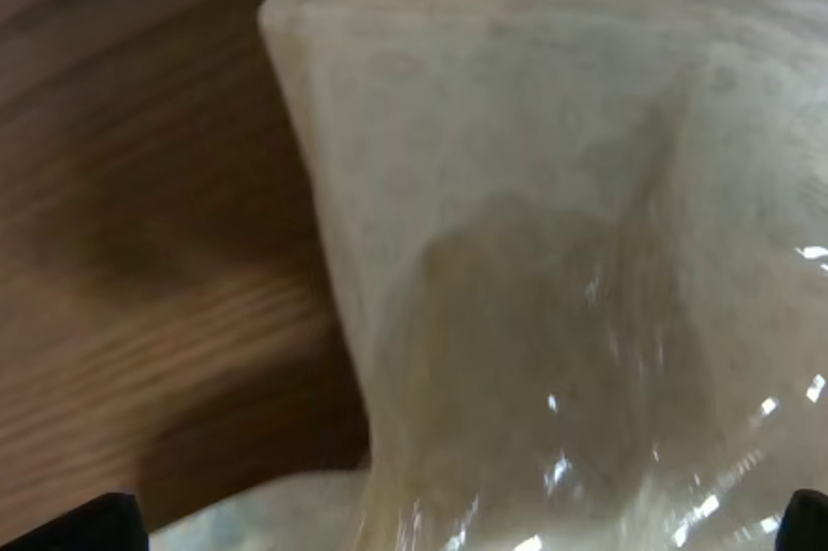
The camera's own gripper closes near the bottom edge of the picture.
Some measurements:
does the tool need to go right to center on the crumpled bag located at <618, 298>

Yes.

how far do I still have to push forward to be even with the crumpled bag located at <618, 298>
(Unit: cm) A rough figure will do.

Ignoring sideways offset, the crumpled bag located at <618, 298> is ahead of the fingertips along the approach axis by 6 cm.

